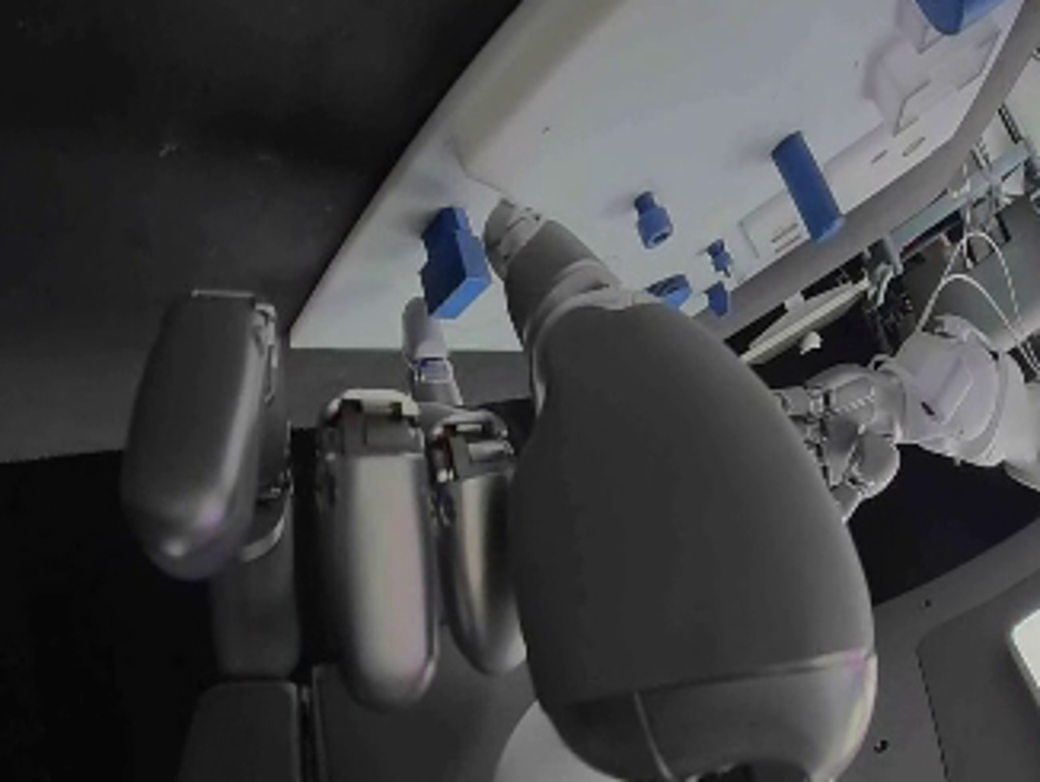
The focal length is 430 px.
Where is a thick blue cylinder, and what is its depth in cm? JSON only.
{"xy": [811, 193], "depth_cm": 15.0}
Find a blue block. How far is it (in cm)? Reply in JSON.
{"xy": [454, 272], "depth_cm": 13.4}
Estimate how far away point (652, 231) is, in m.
0.152
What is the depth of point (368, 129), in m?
0.109
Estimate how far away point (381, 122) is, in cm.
10.9
